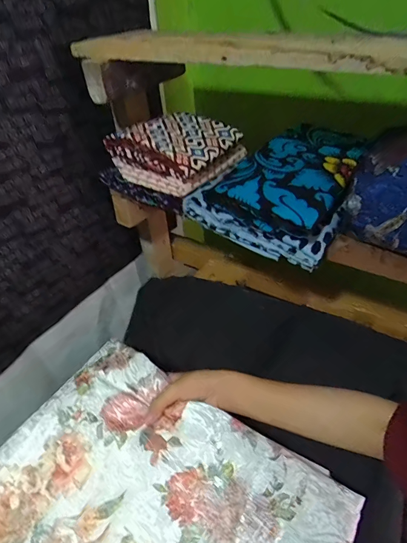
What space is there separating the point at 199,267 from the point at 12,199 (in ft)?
1.295

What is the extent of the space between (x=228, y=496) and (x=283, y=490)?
2.35 inches

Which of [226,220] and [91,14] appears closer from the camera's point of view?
[226,220]

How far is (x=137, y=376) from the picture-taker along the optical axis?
463 millimetres

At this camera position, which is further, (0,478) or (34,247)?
(34,247)

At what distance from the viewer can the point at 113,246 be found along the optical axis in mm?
781

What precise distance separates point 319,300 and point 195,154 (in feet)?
1.203

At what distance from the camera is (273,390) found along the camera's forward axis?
43.9cm

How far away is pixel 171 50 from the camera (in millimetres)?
447

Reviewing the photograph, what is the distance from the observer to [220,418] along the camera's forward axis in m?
0.428

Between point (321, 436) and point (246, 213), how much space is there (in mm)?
285

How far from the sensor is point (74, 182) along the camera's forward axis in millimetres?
656

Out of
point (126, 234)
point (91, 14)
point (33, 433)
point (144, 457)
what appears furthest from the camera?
point (126, 234)

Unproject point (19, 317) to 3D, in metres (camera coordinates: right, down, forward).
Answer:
(-0.328, 0.083, 0.635)

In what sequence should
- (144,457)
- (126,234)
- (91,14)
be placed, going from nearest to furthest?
(144,457) → (91,14) → (126,234)

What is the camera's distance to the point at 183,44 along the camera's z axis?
455mm

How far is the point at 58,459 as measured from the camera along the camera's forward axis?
0.425 meters

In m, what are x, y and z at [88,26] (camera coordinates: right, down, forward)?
(-0.186, -0.395, 0.574)

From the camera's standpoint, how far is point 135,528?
378 millimetres

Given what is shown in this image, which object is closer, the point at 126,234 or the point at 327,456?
the point at 327,456

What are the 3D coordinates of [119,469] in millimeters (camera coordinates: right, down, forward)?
(-97, 227, 407)

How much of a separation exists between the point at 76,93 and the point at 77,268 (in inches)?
12.61

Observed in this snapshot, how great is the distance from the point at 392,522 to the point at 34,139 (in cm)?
71.1
